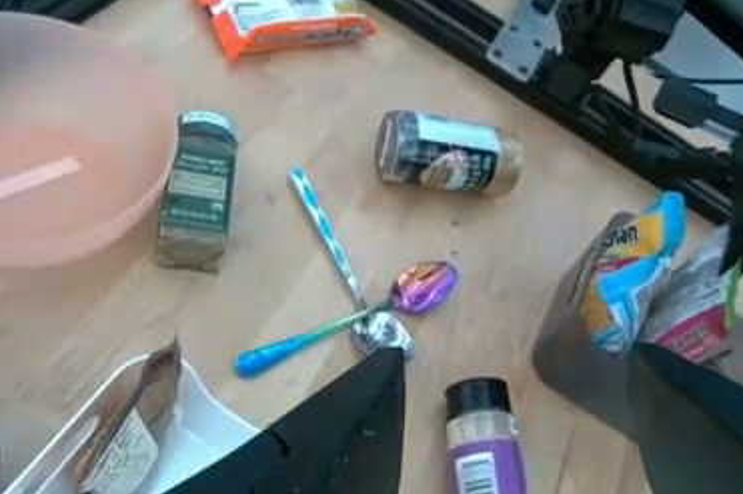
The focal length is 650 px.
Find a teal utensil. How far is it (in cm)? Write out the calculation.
Pixel: (421, 289)
Edge pixels: (243, 377), (457, 270)
Apparent span = sqrt((457 - 243)**2 + (377 - 270)**2) = 239 px
Real span ~ 17.0 cm
Distance from the camera = focal length * real span / apparent span = 650 * 17.0 / 239 = 46.2 cm
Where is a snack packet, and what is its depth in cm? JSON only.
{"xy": [279, 3], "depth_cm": 55.6}
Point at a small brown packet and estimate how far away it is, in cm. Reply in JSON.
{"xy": [115, 465], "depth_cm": 28.6}
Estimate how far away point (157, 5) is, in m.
0.543
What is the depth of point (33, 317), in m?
0.384
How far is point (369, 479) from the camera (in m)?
0.080
